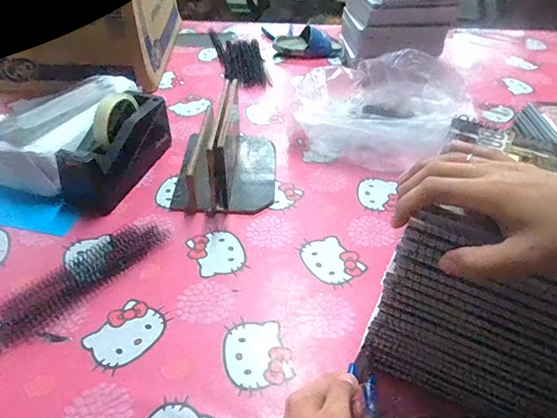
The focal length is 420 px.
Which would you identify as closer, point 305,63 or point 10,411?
point 10,411

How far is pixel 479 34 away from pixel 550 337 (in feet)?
3.538

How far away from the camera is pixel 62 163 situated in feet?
1.925

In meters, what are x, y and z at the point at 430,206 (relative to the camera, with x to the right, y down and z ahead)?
(0.111, -0.002, 0.305)

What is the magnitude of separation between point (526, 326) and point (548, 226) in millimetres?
105

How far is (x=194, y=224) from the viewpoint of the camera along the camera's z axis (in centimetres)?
60.9

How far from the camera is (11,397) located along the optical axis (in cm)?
42.7

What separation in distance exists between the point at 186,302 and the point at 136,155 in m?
0.288

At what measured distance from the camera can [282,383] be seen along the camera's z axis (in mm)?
442

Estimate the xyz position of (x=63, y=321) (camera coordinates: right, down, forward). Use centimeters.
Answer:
(-25.3, 13.2, 49.0)

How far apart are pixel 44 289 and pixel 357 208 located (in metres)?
0.449

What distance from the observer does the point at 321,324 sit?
1.626 feet

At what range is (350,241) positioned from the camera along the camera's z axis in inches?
23.49

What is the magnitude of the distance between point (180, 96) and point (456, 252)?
0.738m

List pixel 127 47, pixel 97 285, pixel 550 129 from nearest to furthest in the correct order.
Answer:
pixel 97 285
pixel 550 129
pixel 127 47

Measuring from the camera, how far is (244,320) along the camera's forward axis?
49.6cm

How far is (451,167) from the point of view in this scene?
0.307 metres

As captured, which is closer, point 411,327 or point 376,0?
point 411,327

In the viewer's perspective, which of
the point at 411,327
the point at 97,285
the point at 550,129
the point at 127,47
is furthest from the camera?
the point at 127,47

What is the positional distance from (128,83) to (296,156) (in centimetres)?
33.6

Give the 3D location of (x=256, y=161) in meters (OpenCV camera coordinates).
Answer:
(-0.037, -0.082, 0.718)

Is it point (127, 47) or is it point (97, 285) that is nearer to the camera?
point (97, 285)

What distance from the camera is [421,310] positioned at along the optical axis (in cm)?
36.5
